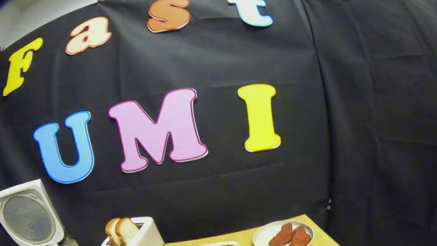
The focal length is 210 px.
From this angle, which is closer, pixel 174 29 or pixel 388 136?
pixel 388 136

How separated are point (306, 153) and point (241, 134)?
310mm

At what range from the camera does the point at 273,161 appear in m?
0.804

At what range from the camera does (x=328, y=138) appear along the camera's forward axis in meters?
0.862

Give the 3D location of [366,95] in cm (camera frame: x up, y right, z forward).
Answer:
(16.5, 60.1, 68.5)

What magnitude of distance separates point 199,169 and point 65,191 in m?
0.640

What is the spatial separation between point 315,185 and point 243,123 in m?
0.470

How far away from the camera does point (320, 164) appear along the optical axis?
83.7 cm

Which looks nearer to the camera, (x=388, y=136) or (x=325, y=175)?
(x=388, y=136)

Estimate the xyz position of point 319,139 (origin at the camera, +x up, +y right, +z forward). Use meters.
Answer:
(-0.068, 0.457, 0.850)

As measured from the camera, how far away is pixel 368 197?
64.4 centimetres

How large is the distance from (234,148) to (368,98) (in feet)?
2.011

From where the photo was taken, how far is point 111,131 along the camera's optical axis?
0.747 metres

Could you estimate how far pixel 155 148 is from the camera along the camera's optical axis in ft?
2.494

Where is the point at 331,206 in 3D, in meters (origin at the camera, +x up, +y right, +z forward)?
(-0.453, 0.567, 0.822)

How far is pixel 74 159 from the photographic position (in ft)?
2.330

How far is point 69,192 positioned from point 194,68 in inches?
32.24

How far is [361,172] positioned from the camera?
697 mm

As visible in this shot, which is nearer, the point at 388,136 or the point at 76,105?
the point at 388,136

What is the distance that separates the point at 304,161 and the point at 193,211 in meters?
0.536

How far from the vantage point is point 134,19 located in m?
0.793
